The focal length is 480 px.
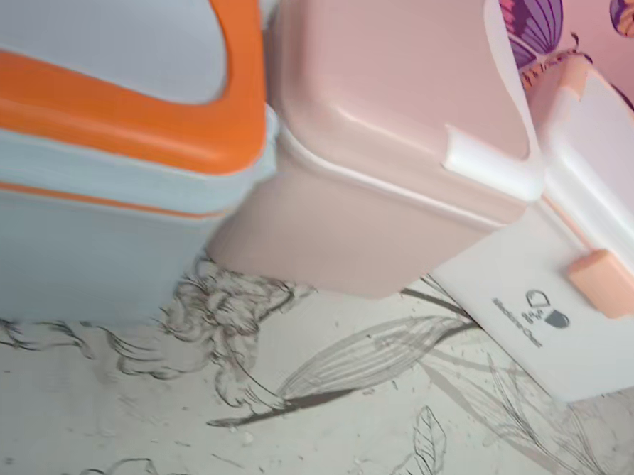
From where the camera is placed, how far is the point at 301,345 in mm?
314

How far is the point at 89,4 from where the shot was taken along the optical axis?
6.17 inches

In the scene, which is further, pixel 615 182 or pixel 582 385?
pixel 582 385

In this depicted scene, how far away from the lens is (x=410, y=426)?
12.71 inches

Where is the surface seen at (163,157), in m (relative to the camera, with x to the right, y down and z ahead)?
(-0.045, -0.022, 0.154)

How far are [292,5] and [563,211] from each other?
198 mm

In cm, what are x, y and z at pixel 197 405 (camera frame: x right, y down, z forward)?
(-6.2, 8.6, 27.2)

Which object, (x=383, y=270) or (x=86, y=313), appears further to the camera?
(x=383, y=270)

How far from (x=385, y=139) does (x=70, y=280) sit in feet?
0.454

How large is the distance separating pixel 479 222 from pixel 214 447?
179 mm

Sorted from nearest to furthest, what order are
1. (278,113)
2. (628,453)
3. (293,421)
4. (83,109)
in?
(83,109), (278,113), (293,421), (628,453)

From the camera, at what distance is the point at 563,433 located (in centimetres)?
38.7

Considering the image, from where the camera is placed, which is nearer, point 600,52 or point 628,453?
point 628,453

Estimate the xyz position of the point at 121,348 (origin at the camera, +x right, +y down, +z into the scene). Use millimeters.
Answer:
(-99, 55, 269)

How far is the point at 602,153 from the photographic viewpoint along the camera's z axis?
30.0 centimetres

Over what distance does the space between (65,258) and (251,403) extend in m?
0.137

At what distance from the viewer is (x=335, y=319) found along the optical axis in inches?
13.13

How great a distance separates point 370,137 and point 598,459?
1.236 feet

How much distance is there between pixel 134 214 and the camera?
0.541 ft

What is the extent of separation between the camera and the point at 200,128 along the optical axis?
16.0 cm

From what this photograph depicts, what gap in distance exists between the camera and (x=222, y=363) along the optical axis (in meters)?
0.287

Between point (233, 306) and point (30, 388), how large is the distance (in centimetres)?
10.5

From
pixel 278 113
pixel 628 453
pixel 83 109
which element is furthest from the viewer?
pixel 628 453
